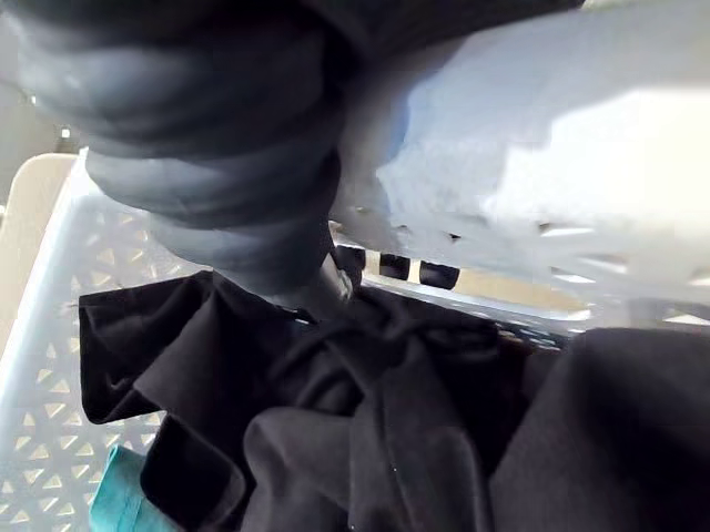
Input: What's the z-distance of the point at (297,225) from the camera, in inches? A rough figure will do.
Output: 3 inches
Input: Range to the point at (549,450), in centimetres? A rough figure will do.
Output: 7 centimetres
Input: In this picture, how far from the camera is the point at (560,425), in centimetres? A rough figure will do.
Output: 7 centimetres
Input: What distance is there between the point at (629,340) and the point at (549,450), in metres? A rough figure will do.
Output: 0.03 metres
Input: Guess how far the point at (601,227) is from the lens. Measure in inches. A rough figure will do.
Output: 2 inches
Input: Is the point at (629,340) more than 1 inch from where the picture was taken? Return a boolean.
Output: true
